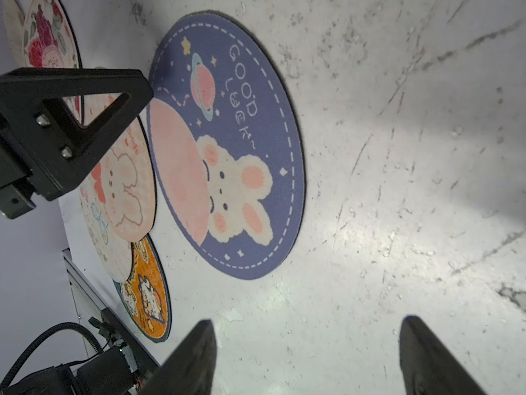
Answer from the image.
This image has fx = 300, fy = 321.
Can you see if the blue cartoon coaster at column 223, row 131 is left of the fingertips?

yes

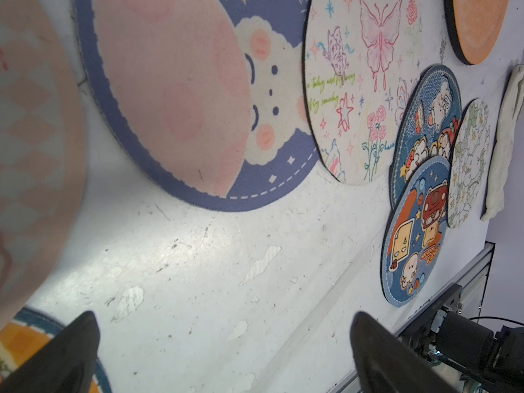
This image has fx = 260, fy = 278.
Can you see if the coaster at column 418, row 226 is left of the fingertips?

no

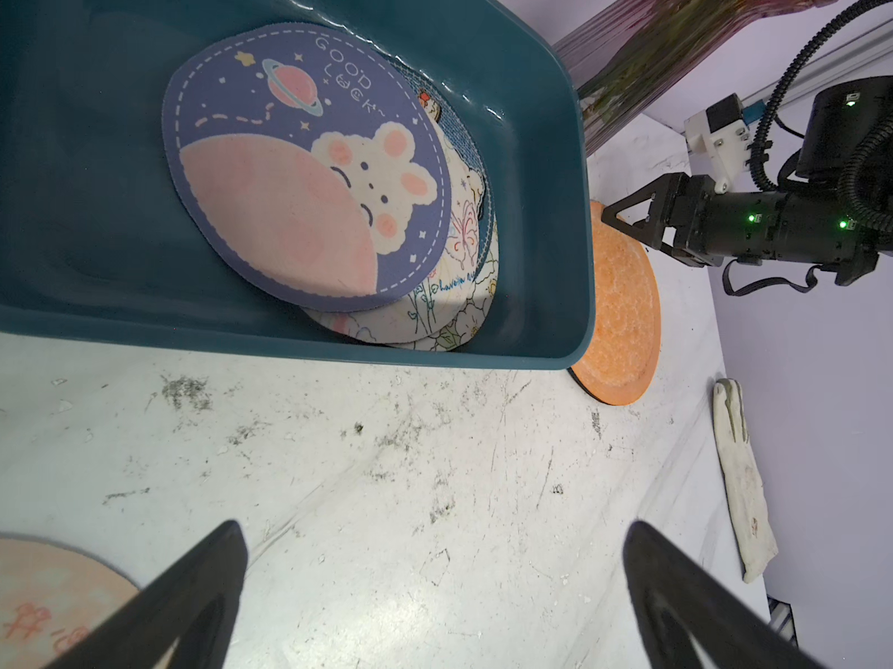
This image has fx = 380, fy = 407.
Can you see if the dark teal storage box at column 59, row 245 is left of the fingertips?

yes

